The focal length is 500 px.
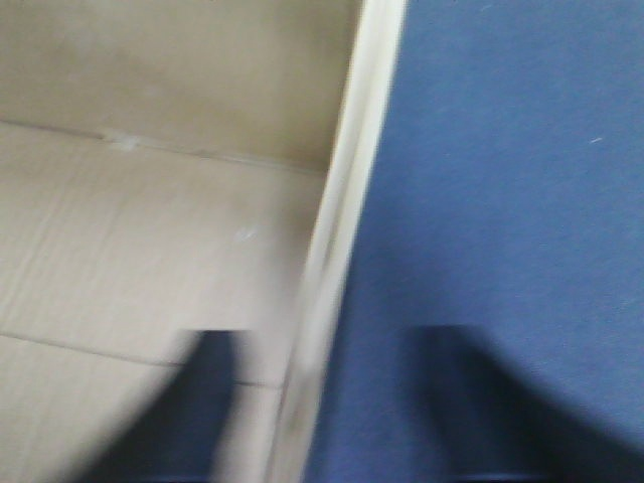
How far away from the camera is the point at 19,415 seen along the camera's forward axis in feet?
0.925

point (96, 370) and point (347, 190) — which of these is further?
point (96, 370)

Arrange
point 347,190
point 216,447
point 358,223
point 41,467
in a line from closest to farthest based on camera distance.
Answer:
point 216,447, point 347,190, point 41,467, point 358,223

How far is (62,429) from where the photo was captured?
277 millimetres

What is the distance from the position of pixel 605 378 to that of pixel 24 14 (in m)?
0.369

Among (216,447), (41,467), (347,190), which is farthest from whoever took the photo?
(41,467)

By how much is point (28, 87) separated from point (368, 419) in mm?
284

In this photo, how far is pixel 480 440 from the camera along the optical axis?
8.0 centimetres

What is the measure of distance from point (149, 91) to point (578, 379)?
1.002ft

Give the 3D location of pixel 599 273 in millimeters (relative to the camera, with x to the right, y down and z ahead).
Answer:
(181, 32, 327)

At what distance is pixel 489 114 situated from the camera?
1.214 ft

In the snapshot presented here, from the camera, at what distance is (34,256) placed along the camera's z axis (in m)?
0.321

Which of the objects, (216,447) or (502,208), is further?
(502,208)

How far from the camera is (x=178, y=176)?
33.5 centimetres

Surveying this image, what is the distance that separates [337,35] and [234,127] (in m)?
0.118

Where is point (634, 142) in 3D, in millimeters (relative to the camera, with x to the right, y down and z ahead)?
(224, -58, 359)

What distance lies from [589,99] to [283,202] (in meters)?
0.242

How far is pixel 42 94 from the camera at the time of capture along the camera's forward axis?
1.007ft

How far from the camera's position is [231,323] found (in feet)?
0.977

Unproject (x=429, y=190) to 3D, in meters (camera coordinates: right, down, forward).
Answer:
(0.076, -0.023, 0.349)

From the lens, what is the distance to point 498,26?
1.310 feet

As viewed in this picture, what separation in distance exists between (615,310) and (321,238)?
26.4 centimetres

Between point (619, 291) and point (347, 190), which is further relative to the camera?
point (619, 291)
